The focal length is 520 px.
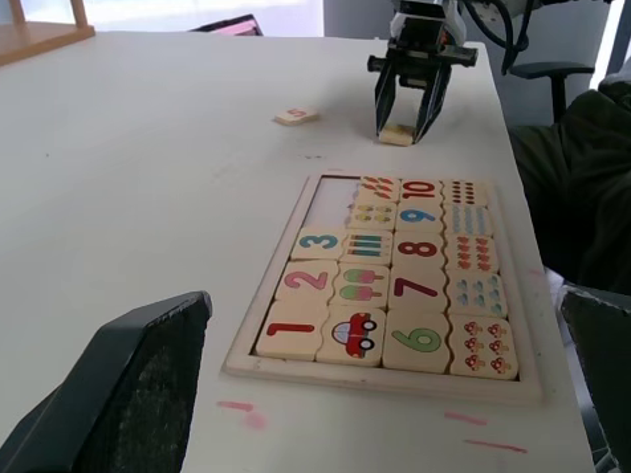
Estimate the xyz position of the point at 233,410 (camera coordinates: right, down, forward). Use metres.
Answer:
(-0.032, 0.068, 0.203)

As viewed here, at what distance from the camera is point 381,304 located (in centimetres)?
24.9

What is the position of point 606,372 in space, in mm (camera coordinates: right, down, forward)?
(49, 23, 85)

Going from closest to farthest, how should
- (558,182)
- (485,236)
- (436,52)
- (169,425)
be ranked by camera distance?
1. (169,425)
2. (485,236)
3. (436,52)
4. (558,182)

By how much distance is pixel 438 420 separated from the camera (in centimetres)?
19.6

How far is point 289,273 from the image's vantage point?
0.274m

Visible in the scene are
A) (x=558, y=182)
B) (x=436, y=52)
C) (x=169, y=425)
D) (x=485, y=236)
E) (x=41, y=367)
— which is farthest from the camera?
(x=558, y=182)

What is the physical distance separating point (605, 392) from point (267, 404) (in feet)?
0.469

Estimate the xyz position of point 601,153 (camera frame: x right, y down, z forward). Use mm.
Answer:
(506, -148, 903)

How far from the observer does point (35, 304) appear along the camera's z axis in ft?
0.854

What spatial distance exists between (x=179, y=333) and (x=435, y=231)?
0.776ft

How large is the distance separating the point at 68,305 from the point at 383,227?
0.571 feet

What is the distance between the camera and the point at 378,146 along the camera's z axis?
1.420 ft

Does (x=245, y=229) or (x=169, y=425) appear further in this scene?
(x=245, y=229)

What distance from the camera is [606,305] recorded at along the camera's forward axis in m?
0.085

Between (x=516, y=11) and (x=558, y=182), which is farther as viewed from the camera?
(x=558, y=182)

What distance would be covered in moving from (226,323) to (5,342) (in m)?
0.097

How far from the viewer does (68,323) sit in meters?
0.247

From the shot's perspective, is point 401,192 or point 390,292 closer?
point 390,292

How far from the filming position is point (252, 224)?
326 millimetres

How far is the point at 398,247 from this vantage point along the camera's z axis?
0.954ft

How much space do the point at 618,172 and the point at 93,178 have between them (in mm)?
832

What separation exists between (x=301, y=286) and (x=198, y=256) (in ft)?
0.225
